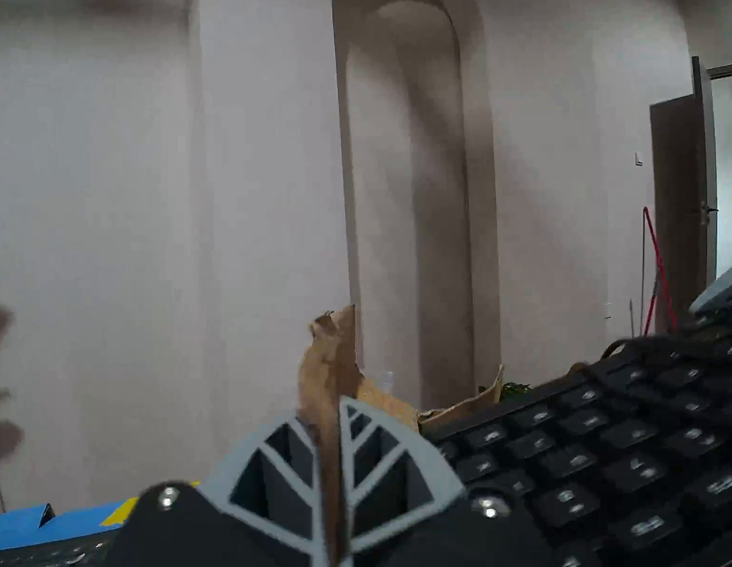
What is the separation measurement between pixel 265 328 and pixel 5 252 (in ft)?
2.875

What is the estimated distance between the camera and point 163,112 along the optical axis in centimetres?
151.9

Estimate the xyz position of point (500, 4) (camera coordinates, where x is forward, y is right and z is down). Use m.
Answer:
(2.072, 0.649, -1.321)

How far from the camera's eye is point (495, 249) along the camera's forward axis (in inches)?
84.77

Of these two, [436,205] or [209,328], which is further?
[436,205]

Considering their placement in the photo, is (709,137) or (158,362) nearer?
(158,362)

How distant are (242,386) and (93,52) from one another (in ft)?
4.073

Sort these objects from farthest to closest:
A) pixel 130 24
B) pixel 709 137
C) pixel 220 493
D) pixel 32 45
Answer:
pixel 709 137 > pixel 130 24 > pixel 32 45 > pixel 220 493

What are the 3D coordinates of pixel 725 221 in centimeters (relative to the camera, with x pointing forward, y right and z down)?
(431.6, 363.5, -62.0)

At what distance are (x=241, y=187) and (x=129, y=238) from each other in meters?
0.423

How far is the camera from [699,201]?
3.116 m

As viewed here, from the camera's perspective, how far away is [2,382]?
1317 millimetres

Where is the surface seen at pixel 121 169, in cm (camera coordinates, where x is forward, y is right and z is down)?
(146.4, -82.2, -38.7)

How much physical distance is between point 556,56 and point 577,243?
98.6 centimetres

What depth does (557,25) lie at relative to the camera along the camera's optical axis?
2.290 m

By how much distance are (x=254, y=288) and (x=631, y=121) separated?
2.917 m

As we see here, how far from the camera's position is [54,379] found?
1.401 m

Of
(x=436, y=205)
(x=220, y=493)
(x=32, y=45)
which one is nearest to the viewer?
(x=220, y=493)

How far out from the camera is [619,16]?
9.672 ft

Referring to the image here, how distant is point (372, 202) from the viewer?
6.556 ft

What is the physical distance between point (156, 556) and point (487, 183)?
87.61 inches

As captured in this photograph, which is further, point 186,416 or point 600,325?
point 600,325

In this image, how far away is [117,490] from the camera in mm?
1521
